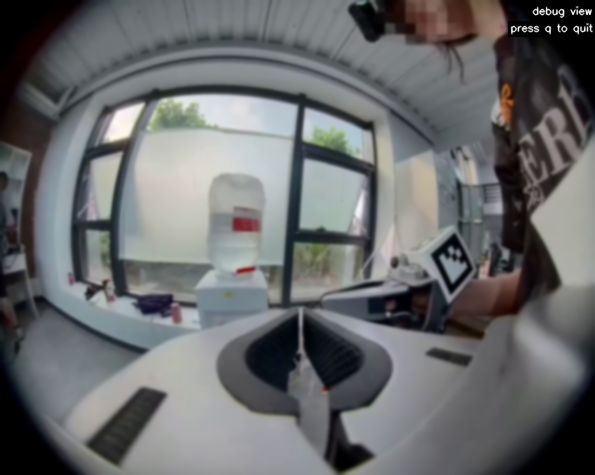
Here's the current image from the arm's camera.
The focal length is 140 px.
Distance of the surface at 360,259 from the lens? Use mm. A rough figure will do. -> 1585
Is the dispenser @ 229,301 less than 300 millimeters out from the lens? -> No
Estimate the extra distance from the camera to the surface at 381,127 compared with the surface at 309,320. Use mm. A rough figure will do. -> 1174
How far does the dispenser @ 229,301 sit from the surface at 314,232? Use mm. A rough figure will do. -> 935
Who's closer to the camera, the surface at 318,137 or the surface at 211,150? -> surface at 211,150
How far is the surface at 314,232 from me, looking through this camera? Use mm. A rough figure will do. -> 1282
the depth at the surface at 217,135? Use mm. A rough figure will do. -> 1024
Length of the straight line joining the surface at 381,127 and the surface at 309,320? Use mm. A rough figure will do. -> 2058
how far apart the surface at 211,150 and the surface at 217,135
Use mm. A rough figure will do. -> 167
